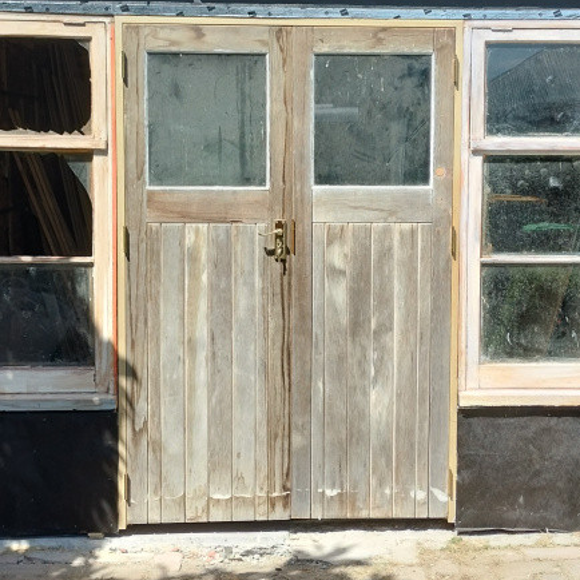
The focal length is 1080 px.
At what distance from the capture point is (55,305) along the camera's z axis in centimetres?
522

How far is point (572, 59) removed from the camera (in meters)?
5.06

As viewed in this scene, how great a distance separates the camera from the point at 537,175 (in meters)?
5.13

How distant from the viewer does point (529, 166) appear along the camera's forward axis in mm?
5122

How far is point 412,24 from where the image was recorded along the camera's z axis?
5012 mm

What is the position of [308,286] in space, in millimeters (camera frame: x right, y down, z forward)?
(88, -17, 5169)

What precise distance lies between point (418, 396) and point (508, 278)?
72 cm

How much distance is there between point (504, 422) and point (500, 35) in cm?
186

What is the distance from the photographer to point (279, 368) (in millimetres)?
5221

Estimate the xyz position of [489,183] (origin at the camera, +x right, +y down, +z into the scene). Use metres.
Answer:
(0.96, -0.51, 5.13)

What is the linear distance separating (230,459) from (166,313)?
770mm

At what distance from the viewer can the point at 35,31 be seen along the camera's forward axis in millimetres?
4974

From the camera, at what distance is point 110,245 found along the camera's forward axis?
16.9 feet

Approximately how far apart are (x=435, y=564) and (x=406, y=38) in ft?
8.09

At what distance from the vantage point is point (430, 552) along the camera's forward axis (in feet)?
17.0

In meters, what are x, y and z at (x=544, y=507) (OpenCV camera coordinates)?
(1.24, 1.06, 5.27)

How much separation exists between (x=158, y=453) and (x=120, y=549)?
0.48 meters

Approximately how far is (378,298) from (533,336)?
0.78 meters
